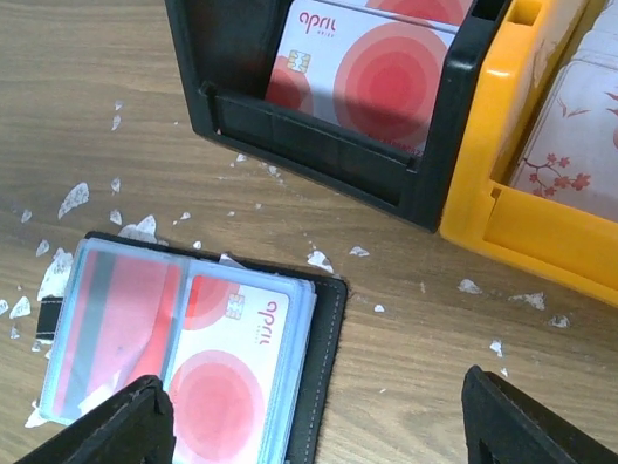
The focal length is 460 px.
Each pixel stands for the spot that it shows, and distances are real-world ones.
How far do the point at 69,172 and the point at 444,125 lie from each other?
235 millimetres

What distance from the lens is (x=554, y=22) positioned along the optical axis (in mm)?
132

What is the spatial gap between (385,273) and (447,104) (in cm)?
8.7

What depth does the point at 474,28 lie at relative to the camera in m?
0.126

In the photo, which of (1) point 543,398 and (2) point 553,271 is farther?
(1) point 543,398

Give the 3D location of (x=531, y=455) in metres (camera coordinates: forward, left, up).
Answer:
(0.070, -0.035, -0.035)

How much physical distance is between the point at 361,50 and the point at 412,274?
0.100 m

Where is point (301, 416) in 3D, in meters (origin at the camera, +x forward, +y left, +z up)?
(0.198, 0.003, -0.081)

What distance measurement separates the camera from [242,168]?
0.237 m

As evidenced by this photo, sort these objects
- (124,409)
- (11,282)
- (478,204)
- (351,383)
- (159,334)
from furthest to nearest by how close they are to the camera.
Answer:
(11,282), (159,334), (351,383), (478,204), (124,409)

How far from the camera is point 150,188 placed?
0.839 ft

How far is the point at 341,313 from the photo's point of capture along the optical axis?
7.93 inches

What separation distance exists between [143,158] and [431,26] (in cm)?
16.7

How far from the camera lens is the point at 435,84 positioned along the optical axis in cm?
18.8

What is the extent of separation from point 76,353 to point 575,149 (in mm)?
244

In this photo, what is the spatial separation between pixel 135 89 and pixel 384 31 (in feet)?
0.509

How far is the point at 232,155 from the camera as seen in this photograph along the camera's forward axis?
24.0cm

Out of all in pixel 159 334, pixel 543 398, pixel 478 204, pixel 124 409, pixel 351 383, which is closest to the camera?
pixel 124 409

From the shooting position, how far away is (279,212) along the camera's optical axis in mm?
224

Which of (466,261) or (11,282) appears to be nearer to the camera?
(466,261)

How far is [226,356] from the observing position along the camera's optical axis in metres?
0.207

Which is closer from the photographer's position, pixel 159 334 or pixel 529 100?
pixel 529 100

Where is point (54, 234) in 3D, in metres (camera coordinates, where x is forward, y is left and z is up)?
(0.276, 0.153, -0.002)
